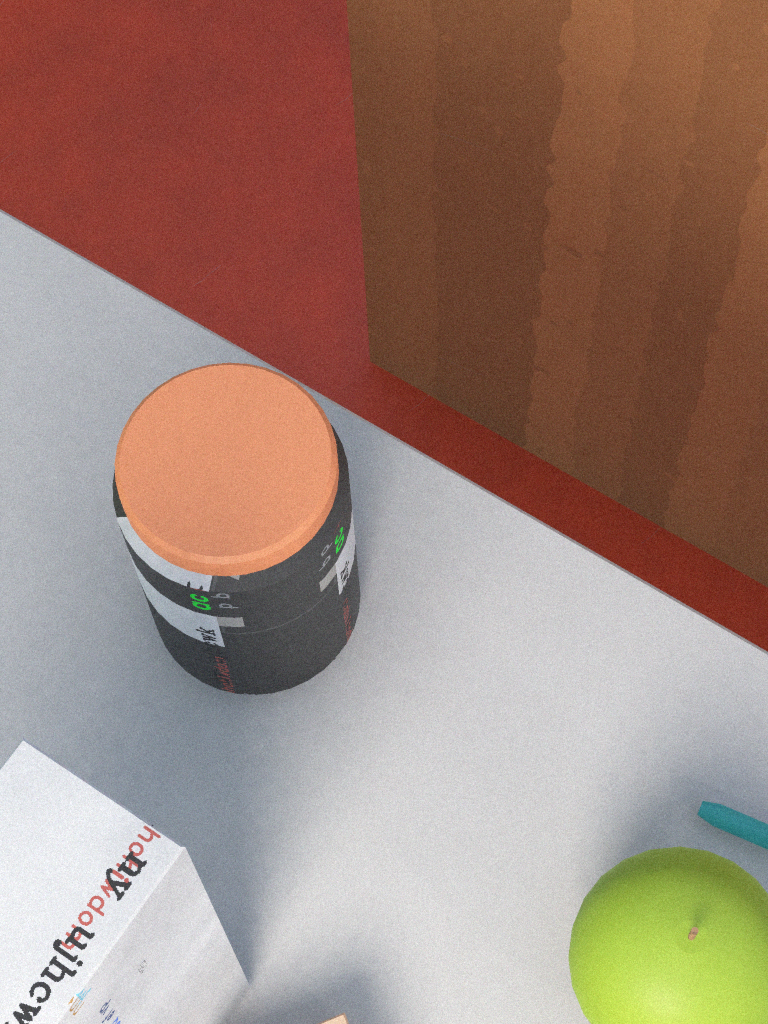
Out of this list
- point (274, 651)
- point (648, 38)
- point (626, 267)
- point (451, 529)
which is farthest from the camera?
point (626, 267)

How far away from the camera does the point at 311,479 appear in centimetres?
69.7

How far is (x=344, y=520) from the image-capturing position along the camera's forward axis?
0.72 m

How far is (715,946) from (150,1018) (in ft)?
0.65

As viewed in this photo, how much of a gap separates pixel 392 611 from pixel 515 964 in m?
0.15

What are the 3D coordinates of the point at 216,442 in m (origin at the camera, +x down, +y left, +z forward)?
(-0.025, 0.060, 0.704)

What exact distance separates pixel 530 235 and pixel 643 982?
0.79m

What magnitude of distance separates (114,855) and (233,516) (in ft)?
0.53

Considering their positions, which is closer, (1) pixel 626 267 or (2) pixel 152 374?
(2) pixel 152 374

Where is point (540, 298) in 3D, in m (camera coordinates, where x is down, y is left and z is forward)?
(-0.159, -0.116, 1.463)

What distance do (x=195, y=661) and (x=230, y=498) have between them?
0.11 metres

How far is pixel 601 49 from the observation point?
3.837 feet

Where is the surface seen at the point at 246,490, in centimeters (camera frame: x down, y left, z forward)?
(-0.8, 4.9, 69.6)

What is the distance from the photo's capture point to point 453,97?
51.46 inches

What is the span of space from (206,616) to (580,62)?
0.59m

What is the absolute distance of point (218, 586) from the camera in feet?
2.30

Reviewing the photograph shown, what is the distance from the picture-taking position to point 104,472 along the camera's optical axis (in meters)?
0.85

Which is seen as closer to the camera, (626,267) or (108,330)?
(108,330)

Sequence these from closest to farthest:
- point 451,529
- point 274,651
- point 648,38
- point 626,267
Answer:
point 274,651
point 451,529
point 648,38
point 626,267

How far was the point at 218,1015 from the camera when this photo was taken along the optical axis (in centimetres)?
73.6

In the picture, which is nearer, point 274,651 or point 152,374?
point 274,651

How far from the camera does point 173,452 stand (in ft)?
2.31

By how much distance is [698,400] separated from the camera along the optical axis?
1450 mm
